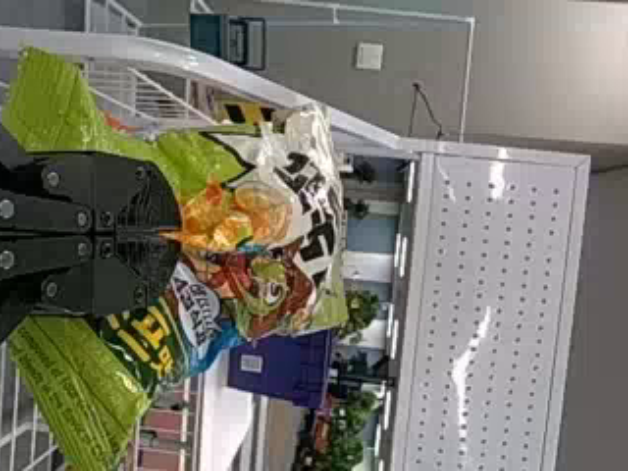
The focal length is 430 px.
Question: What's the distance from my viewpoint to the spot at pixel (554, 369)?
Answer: The camera is 491 millimeters from the spot at pixel (554, 369).

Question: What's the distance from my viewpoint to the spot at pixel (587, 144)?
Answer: The camera is 2022 millimeters from the spot at pixel (587, 144).

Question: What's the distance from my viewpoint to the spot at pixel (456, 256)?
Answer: The camera is 494 millimeters from the spot at pixel (456, 256).

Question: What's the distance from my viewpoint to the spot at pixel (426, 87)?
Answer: The camera is 2083 millimeters from the spot at pixel (426, 87).

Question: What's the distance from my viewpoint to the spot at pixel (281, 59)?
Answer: The camera is 2171 millimeters from the spot at pixel (281, 59).

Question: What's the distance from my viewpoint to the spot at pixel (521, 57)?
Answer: The camera is 2011 millimeters from the spot at pixel (521, 57).

